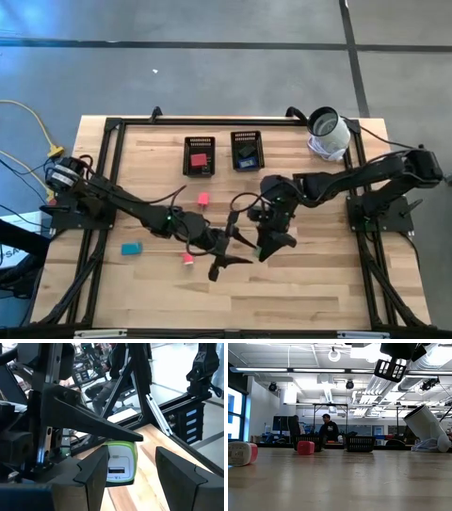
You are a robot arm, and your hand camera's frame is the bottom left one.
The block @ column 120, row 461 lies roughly 1.1 centimeters from the fingertips.
